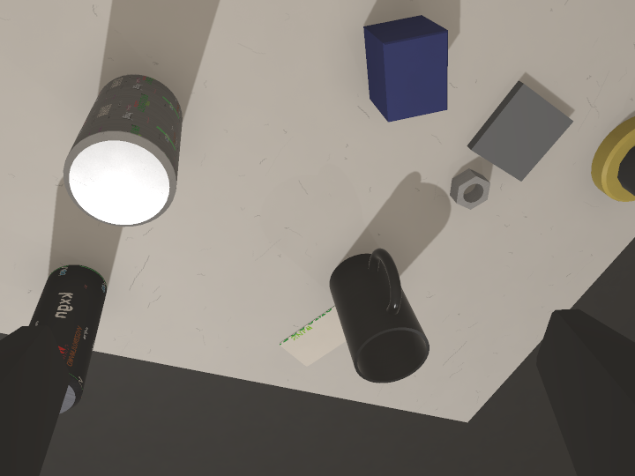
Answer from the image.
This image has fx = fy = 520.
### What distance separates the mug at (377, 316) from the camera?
0.460m

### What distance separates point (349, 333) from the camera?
0.475m

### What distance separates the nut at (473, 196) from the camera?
0.512m

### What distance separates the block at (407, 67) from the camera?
0.377m

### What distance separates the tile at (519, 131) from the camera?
0.479m

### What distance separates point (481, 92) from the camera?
0.460m

